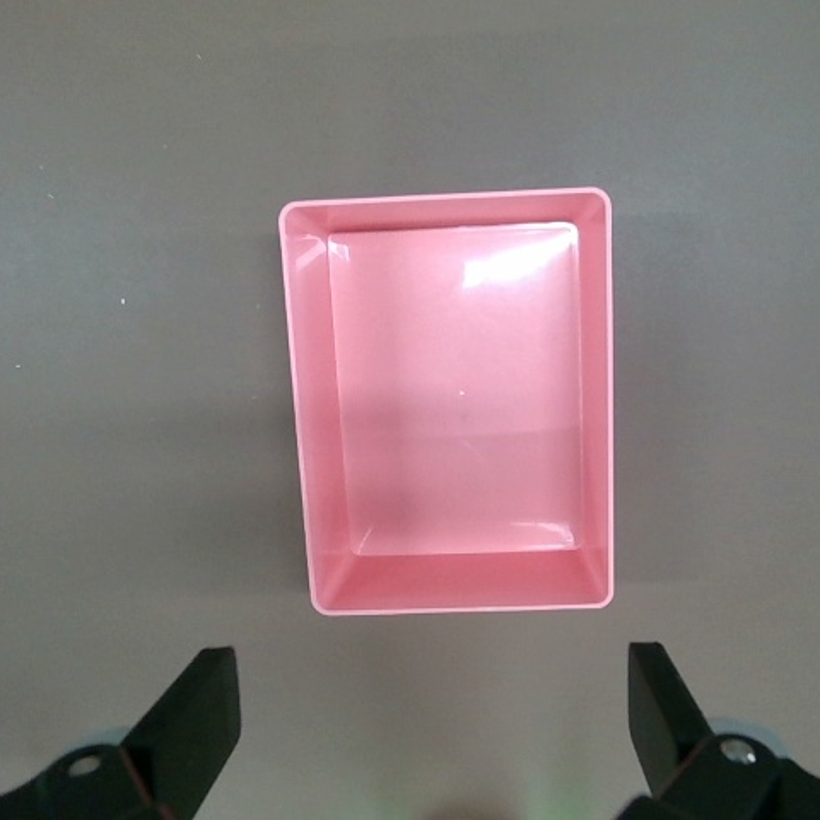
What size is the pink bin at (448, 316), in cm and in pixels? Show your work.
True size: about 32.2 cm
Edge pixels: (443, 196), (460, 610)
Size in the image = sqrt((460 - 443)^2 + (610 - 196)^2) = 414 px
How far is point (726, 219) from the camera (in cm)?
56.3
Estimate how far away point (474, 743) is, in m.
0.65
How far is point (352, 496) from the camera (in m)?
0.62
